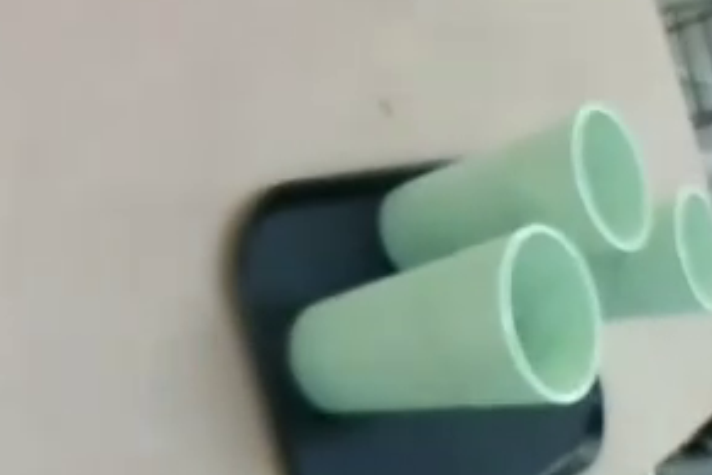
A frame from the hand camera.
If this photo were rotated 90 degrees counterclockwise, would the pale mint-green plastic cup at (488,326) end up nearer the bottom or top?

top

Suppose a half-photo thumbnail must include the pale mint-green plastic cup at (488,326). Which half, right or left, should it show?

right

